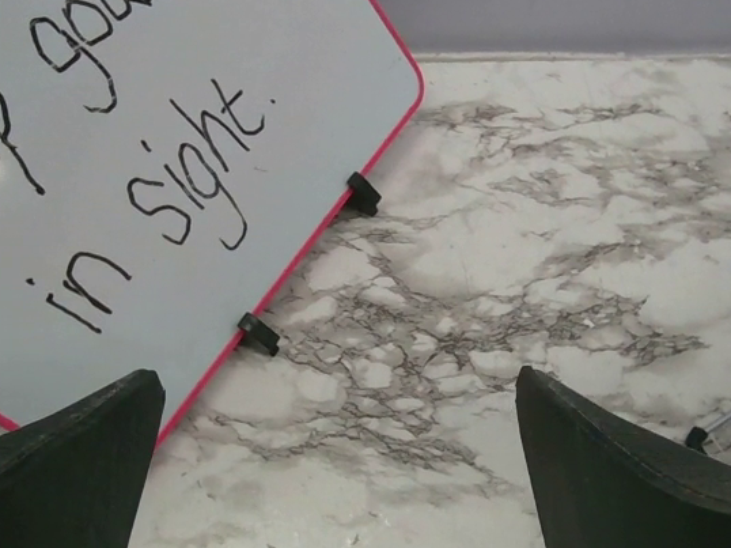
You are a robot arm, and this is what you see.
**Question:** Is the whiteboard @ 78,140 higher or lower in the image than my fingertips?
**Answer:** The whiteboard @ 78,140 is higher in the image.

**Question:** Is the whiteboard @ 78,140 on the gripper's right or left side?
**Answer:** Left, judging by the image.

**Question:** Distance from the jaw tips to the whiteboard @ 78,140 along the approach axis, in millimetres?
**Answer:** About 226 millimetres.

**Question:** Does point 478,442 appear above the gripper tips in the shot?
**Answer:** No.

